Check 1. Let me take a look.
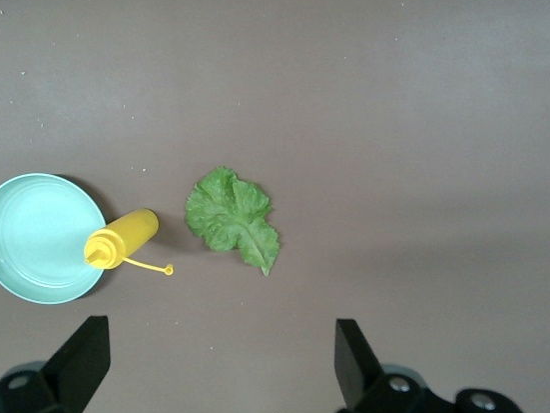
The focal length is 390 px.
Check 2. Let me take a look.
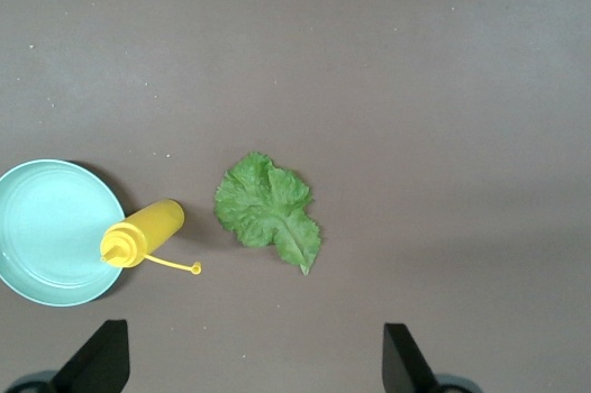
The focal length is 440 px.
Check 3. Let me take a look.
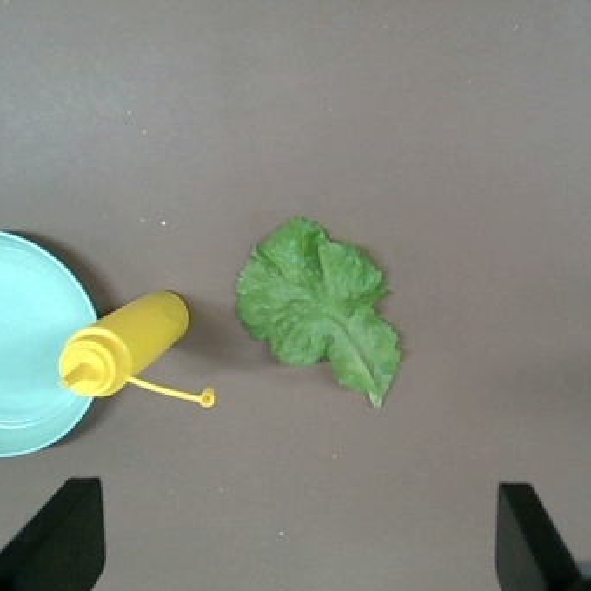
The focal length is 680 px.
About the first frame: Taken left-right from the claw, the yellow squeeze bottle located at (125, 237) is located 5 in left.
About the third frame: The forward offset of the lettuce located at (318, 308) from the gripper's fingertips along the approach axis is 15 in.
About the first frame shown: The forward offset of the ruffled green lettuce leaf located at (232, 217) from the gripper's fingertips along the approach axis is 15 in.
